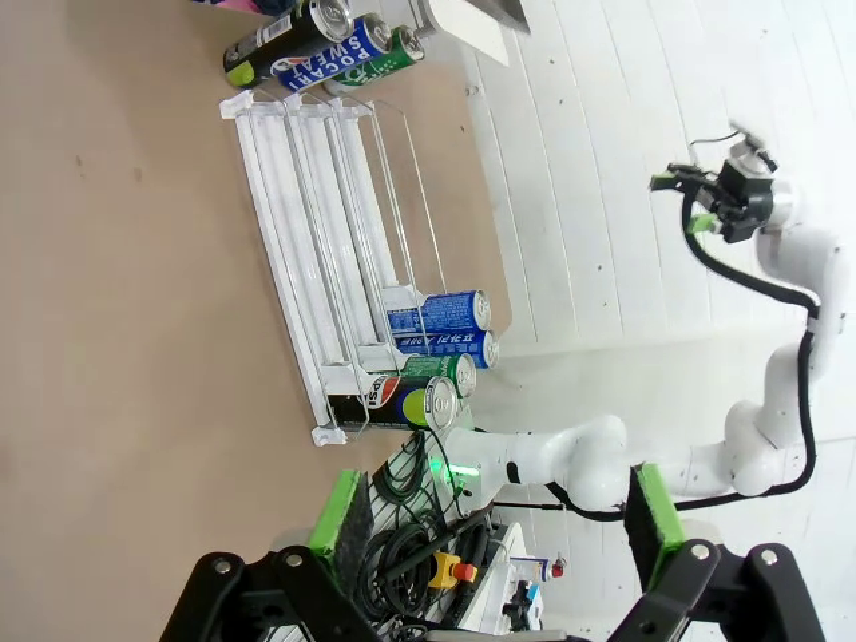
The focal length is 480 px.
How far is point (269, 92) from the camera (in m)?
0.485
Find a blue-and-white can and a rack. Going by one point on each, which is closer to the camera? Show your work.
Blue-and-white can: at (459, 310), depth ~ 58.2 cm
Rack: at (304, 143), depth ~ 52.1 cm
Compare the depths: 52.1 < 58.2
Closer to the camera: rack
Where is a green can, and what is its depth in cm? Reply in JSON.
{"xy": [405, 52], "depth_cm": 50.5}
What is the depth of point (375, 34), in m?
0.446
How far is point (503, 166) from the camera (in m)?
1.908
